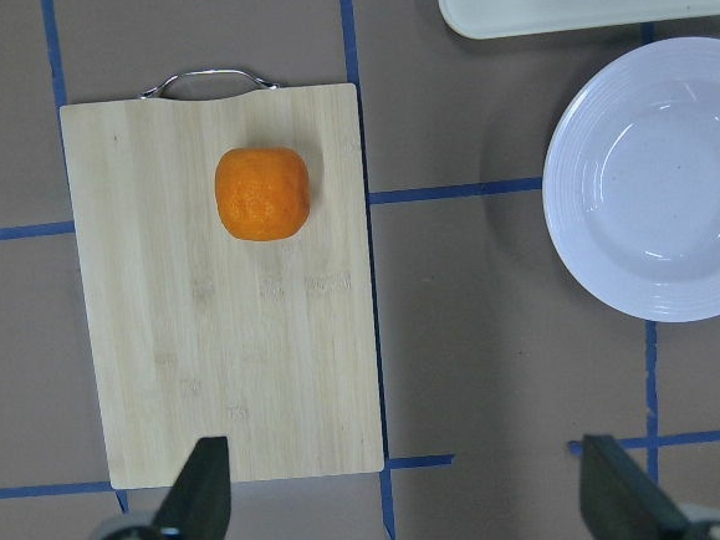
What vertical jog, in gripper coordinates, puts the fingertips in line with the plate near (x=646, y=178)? up: 7.5cm
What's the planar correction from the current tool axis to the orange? left: 8.0cm, up: 7.0cm
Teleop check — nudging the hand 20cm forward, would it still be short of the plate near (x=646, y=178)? yes
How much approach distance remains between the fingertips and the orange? 25.2cm
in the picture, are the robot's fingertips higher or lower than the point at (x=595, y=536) higher
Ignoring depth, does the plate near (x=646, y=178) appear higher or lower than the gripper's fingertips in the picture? higher
